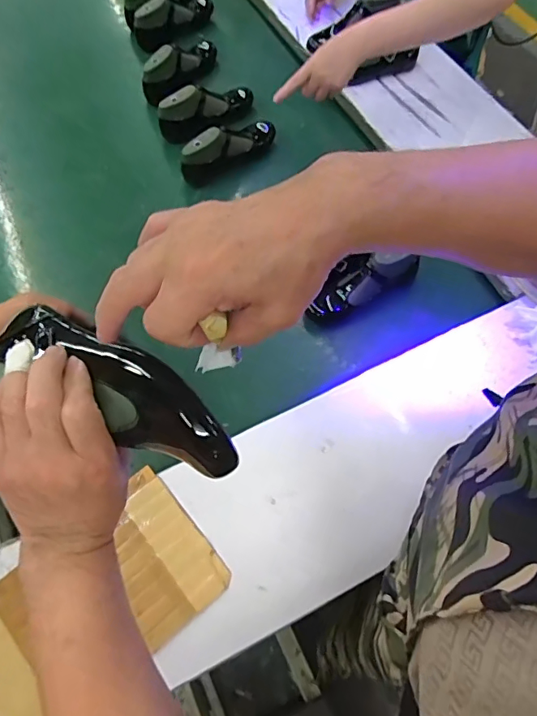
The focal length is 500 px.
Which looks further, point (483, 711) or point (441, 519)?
point (441, 519)

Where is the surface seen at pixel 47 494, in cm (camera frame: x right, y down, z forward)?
(-14.3, 8.8, 32.2)

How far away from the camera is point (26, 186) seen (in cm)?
97.9

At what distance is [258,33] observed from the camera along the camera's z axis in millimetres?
1189

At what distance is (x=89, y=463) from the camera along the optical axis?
323mm

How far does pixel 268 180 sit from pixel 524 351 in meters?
0.585

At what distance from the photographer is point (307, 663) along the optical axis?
100.3 cm

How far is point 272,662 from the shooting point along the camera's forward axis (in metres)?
1.036

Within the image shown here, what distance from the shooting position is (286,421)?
0.720 m

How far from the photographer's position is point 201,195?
3.377ft

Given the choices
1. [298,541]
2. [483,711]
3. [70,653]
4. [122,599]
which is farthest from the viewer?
[298,541]

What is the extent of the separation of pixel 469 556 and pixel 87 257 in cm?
87.2

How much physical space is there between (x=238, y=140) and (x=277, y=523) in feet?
2.350

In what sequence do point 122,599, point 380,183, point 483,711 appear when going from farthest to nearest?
1. point 122,599
2. point 380,183
3. point 483,711

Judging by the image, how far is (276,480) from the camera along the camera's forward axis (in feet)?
2.254

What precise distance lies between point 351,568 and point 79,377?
1.521ft

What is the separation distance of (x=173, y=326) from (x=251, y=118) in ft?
3.014

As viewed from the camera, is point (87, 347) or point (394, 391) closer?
point (87, 347)

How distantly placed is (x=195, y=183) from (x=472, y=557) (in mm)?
898

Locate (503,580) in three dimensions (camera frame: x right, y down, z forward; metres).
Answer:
(0.109, 0.103, 0.232)

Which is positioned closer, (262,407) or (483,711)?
(483,711)

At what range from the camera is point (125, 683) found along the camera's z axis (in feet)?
1.020

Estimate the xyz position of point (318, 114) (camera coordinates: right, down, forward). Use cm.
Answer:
(10.4, -50.8, 104.7)
